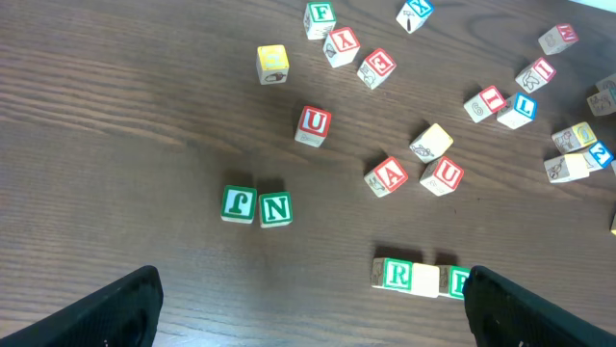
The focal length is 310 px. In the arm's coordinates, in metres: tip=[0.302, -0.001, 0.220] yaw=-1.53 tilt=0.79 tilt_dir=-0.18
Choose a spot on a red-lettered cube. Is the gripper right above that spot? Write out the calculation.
Red-lettered cube: pixel (388, 176)
Spot straight below the gripper: (257, 276)
Error right in the image: about 0.128 m
Error up in the image: about 0.101 m
Image right, in the arm's axes = (cos(yaw), sin(yaw)) = (cos(-1.53), sin(-1.53)) = (0.041, -0.999)
Image up, in the arm's axes = (-sin(yaw), cos(yaw)) = (0.999, 0.041)
Move = error right * image right + error up * image up = 0.128 * (0.041, -0.999) + 0.101 * (0.999, 0.041) = (0.106, -0.124) m
New position = tip + move = (0.302, -0.001) + (0.106, -0.124) = (0.408, -0.125) m
Length of the move = sqrt(0.106^2 + (-0.124)^2) = 0.163 m
Lined up (within 0.02 m)? 0.163 >= 0.02, so no
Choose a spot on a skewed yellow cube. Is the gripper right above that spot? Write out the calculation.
Skewed yellow cube: pixel (272, 61)
Spot straight below the gripper: (257, 276)
Error right in the image: about 0.000 m
Error up in the image: about 0.223 m
Image right, in the arm's axes = (cos(yaw), sin(yaw)) = (cos(-1.53), sin(-1.53)) = (0.041, -0.999)
Image up, in the arm's axes = (-sin(yaw), cos(yaw)) = (0.999, 0.041)
Move = error right * image right + error up * image up = 0.000 * (0.041, -0.999) + 0.223 * (0.999, 0.041) = (0.223, 0.009) m
New position = tip + move = (0.302, -0.001) + (0.223, 0.009) = (0.525, 0.008) m
Length of the move = sqrt(0.223^2 + 0.009^2) = 0.223 m
Lined up (within 0.02 m)? 0.223 >= 0.02, so no
